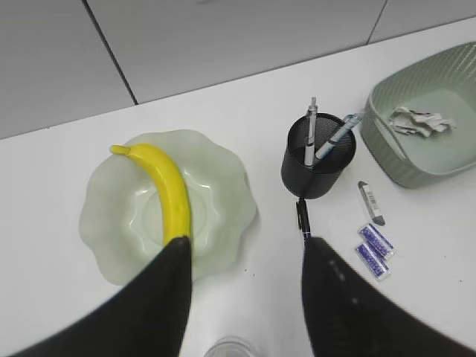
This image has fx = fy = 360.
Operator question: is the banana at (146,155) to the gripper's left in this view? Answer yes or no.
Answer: yes
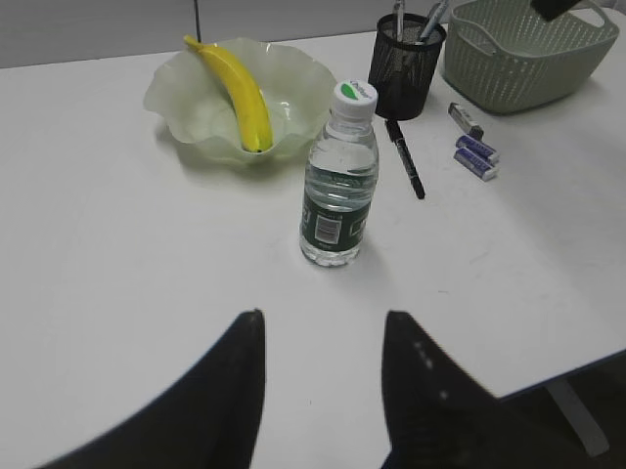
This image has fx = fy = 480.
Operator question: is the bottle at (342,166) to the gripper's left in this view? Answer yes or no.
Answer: no
